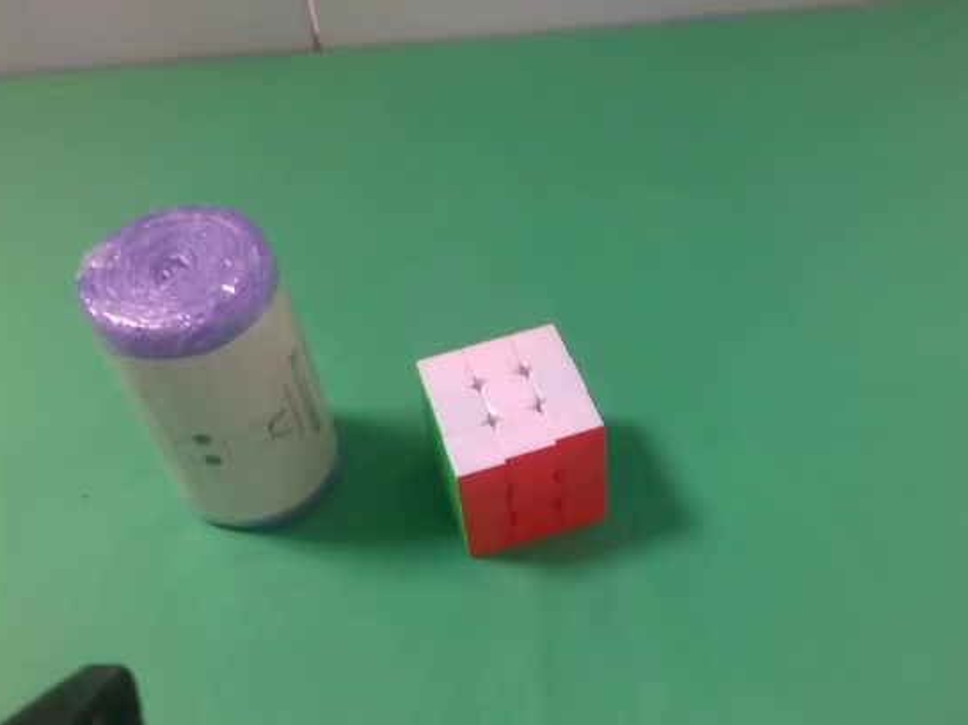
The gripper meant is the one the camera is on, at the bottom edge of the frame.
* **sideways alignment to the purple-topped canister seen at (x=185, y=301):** 4.3 inches to the left.
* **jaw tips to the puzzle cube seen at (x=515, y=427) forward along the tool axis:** 10.0 inches.
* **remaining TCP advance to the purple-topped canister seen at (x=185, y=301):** 9.4 inches.
